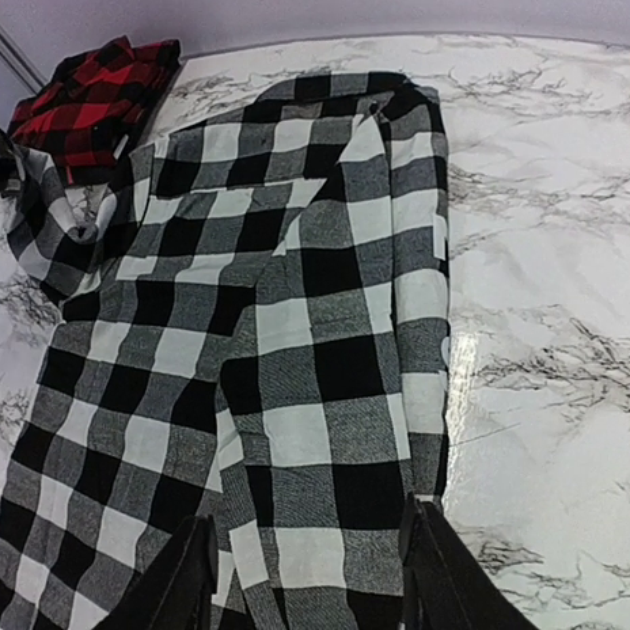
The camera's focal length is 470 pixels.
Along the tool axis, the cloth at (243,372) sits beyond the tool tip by 19.7 centimetres.
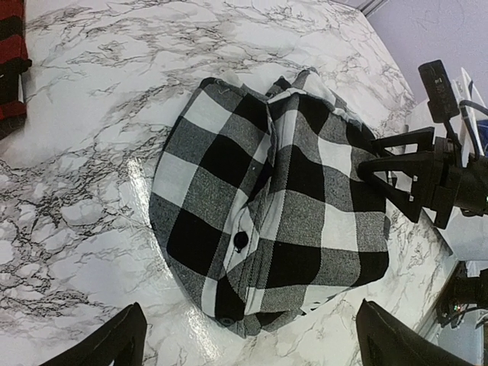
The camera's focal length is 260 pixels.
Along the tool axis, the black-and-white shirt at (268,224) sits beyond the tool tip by 9.7 centimetres.
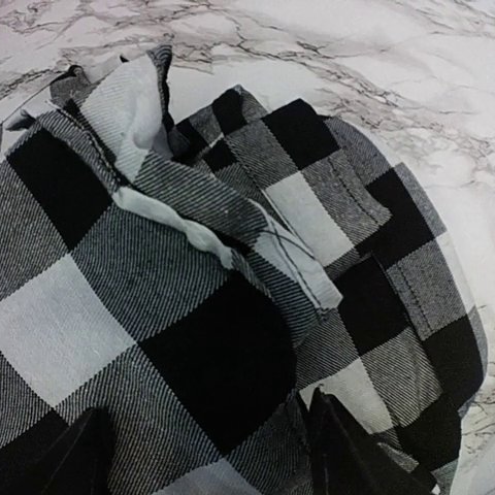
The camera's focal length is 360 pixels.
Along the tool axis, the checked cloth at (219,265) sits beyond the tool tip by 2.7 centimetres.
